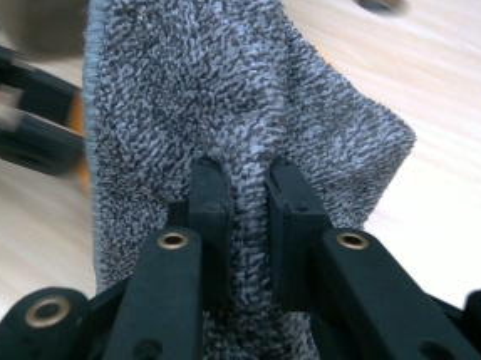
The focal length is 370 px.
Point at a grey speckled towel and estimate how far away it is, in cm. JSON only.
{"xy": [210, 84], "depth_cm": 10.0}
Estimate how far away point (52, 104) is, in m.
0.182
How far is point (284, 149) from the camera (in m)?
0.111
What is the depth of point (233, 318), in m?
0.089
